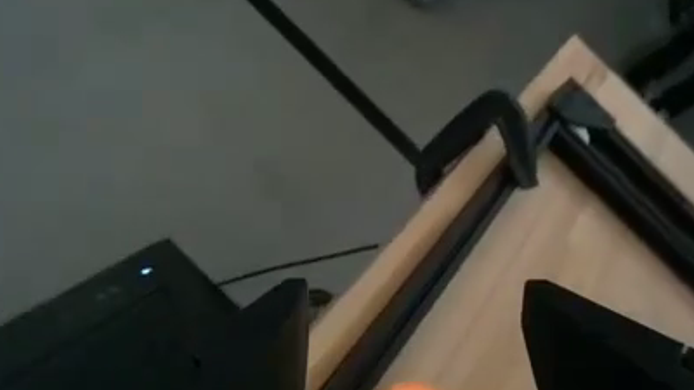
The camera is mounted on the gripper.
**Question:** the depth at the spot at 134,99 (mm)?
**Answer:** 1321mm

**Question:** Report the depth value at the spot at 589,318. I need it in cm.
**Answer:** 8.4cm

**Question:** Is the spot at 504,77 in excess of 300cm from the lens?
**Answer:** No

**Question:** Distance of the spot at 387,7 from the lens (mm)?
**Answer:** 1912mm

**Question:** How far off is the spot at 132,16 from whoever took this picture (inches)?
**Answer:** 56.9in

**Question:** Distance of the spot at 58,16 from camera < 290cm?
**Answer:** Yes

